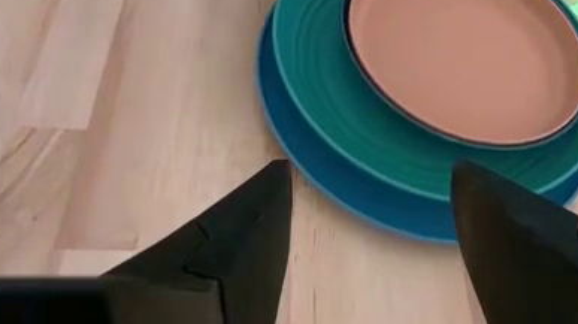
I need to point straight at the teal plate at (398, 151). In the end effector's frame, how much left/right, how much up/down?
Aligning the claw with the teal plate at (398, 151) in the gripper's own frame takes 30 mm to the right and 84 mm down.
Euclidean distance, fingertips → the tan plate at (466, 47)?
The fingertips are 283 mm from the tan plate at (466, 47).
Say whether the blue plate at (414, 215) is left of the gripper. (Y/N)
N
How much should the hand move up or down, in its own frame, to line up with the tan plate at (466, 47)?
The up/down offset of the tan plate at (466, 47) from the tool axis, in the gripper frame, is 41 mm down.
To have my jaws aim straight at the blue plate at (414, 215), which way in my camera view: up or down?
Nudge it down.
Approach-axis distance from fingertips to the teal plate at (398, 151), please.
175 mm ahead.
